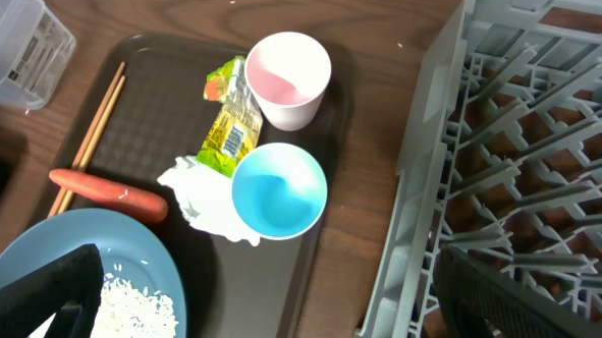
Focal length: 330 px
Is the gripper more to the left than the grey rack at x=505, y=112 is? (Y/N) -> Y
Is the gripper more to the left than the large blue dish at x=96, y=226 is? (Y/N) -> N
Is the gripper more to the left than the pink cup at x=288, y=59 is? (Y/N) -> Y
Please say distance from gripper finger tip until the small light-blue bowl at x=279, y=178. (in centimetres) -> around 22.3 cm
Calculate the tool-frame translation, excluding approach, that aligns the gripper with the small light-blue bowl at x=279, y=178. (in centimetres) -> right by 0.5 cm; down by 8.3 cm
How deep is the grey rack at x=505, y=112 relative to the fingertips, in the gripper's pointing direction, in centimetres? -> around 18.8 cm
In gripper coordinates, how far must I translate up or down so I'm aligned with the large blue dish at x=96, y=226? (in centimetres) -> down by 12.4 cm
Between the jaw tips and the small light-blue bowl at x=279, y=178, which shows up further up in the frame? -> the small light-blue bowl at x=279, y=178
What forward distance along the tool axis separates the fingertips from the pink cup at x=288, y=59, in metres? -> around 0.254 m
